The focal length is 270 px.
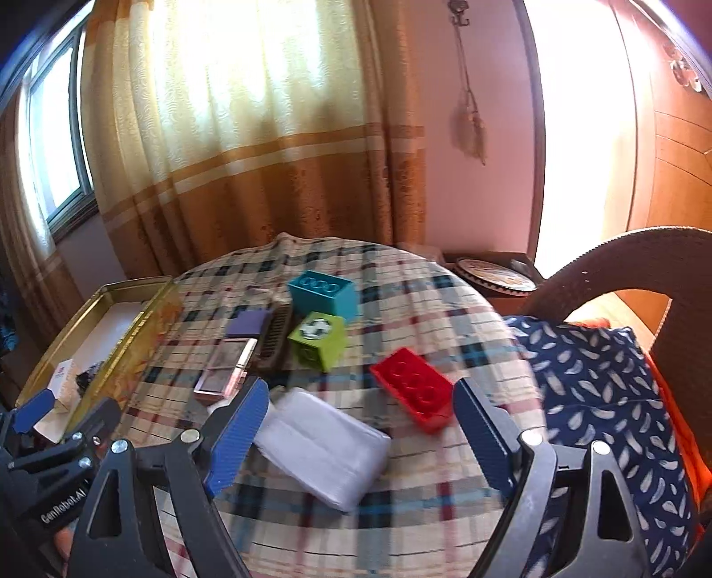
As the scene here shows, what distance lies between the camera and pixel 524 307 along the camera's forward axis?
351 mm

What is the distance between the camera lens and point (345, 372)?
0.727ft

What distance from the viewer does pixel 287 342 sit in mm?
252

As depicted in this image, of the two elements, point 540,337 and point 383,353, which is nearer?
point 383,353

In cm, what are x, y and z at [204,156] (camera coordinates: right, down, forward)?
(-41.0, -39.7, 56.1)

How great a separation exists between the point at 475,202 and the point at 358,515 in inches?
34.94

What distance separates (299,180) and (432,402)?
59.3 cm

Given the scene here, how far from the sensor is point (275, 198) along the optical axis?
0.648 meters

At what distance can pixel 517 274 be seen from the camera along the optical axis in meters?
0.736

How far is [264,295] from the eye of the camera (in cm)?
33.8

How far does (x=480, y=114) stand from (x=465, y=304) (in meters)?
0.728

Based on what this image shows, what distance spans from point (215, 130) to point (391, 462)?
0.753 m

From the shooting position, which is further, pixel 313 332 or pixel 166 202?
pixel 166 202

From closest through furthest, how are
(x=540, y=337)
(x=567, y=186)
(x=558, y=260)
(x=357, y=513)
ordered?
1. (x=357, y=513)
2. (x=540, y=337)
3. (x=567, y=186)
4. (x=558, y=260)

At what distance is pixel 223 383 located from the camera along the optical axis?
0.204 metres

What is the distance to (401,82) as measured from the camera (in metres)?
0.441

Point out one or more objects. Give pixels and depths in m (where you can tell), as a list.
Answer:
- red brick (416, 394): 0.164 m
- wicker chair (632, 285)
- blue patterned cushion (596, 383)
- clear box (323, 447)

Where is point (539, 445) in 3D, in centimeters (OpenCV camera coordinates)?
(5.3, 4.1, 6.0)
